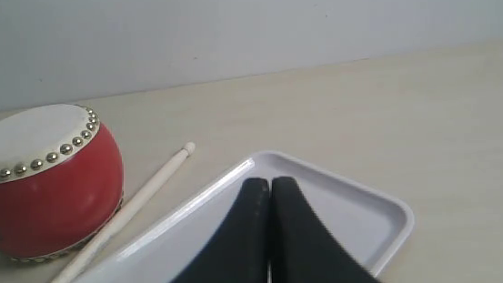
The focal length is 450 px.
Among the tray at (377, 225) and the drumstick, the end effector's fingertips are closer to the tray.
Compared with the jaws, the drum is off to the left.
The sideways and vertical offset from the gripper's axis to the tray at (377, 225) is 9.7 cm right and 17.5 cm down.
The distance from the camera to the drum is 37.6 cm.
